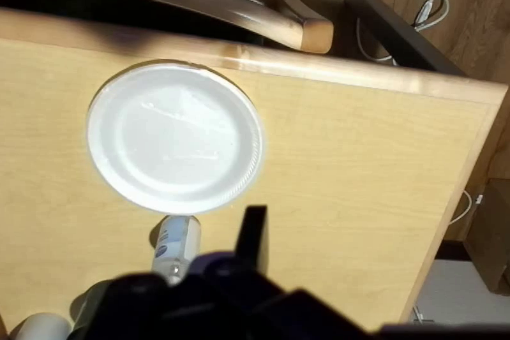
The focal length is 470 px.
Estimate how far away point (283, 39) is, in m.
0.46
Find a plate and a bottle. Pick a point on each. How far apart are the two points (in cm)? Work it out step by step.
Plate: at (174, 136), depth ≈ 60.9 cm
Bottle: at (176, 245), depth ≈ 61.6 cm
Difference in the image plane ≈ 14.2 cm
Depth difference = 61.6 - 60.9 = 0.7 cm
Total distance = √(difference in the image plane² + depth difference²) = √(14.2² + 0.7²) = 14.2 cm
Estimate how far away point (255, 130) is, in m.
0.61
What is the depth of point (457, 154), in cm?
68.3
